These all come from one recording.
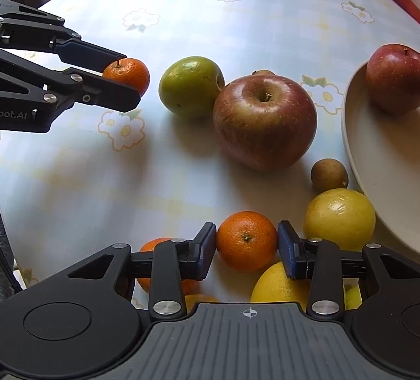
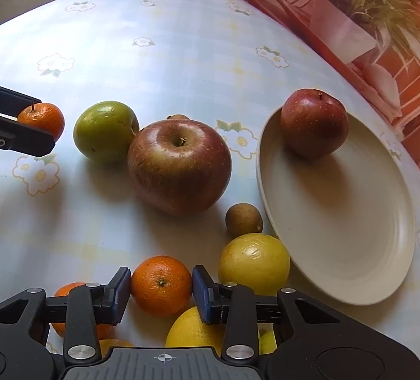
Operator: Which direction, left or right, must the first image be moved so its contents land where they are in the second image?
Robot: left
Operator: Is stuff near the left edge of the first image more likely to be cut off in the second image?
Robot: yes
